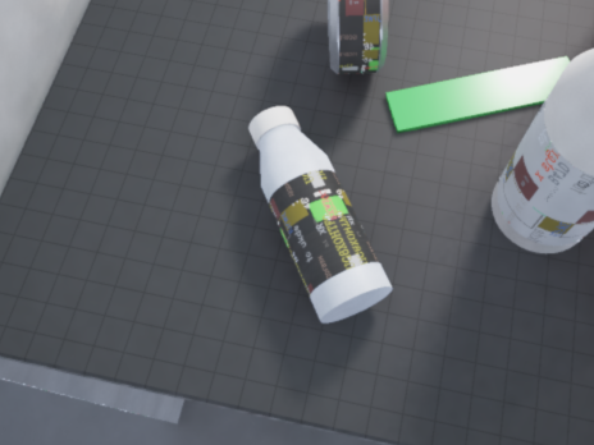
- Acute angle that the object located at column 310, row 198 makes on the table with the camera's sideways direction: 67 deg
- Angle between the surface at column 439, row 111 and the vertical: 90 deg
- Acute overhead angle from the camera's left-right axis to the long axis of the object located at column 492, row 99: 12 deg
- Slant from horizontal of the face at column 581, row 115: 62 deg
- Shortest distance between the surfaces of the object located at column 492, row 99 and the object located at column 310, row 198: 5.9 cm
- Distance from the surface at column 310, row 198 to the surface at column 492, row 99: 15.9 cm
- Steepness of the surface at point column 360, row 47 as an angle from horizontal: 75 deg
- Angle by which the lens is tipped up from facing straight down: 21 deg
